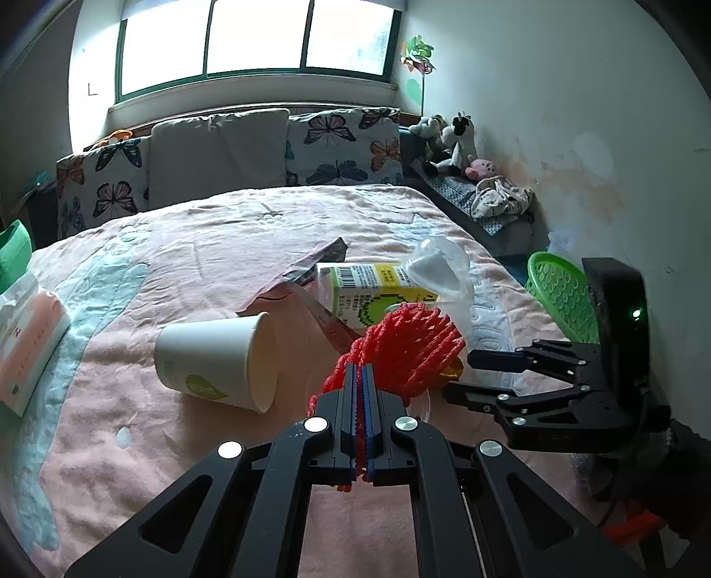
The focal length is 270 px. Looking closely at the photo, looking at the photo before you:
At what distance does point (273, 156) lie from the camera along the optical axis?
3.100 feet

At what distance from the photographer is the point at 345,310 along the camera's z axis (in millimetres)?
235

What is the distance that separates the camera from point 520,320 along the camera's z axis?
30.2 centimetres

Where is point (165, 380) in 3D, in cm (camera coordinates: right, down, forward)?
(-13.8, 5.7, 15.9)

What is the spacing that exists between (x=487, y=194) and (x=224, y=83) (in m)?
1.678

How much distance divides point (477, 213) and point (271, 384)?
1.089 m

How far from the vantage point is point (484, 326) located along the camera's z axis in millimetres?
291

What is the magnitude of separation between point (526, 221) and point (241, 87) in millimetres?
1803

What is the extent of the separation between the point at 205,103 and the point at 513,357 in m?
1.964

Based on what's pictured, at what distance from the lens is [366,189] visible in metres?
0.542

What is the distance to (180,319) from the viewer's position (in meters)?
0.242

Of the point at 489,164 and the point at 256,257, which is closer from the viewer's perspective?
the point at 256,257

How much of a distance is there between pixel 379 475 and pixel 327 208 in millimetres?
438

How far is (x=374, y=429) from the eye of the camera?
0.253ft

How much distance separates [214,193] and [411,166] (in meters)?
0.981

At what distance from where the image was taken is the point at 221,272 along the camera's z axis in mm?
297

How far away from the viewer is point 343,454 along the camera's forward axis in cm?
6.9

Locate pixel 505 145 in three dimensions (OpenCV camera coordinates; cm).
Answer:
(72.7, -75.6, 101.4)

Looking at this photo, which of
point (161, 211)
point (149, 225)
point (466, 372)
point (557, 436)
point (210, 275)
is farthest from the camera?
point (161, 211)

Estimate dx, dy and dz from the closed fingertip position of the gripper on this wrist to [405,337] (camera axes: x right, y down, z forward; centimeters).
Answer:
(2.7, -1.6, 1.2)

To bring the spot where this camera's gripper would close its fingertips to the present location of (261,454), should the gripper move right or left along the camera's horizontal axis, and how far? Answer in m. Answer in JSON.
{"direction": "left", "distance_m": 0.028}

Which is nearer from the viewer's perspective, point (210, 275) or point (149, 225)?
point (210, 275)

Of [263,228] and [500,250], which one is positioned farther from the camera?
[500,250]

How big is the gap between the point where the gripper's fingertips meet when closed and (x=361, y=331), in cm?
13.0

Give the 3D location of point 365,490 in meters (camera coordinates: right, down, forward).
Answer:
(0.008, 0.129, 0.157)

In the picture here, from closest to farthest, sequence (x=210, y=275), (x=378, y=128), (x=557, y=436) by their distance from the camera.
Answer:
1. (x=557, y=436)
2. (x=210, y=275)
3. (x=378, y=128)

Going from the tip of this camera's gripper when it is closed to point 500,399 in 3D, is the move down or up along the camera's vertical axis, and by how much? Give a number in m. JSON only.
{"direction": "down", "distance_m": 0.026}
